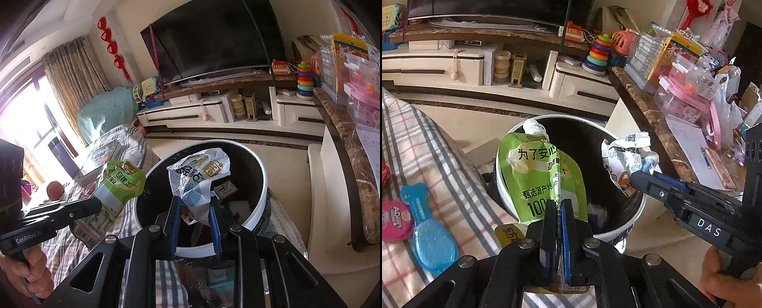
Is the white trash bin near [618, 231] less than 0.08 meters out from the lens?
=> No
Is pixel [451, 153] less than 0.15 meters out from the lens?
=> No
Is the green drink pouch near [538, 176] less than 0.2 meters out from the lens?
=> Yes
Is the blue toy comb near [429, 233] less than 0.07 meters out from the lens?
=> No
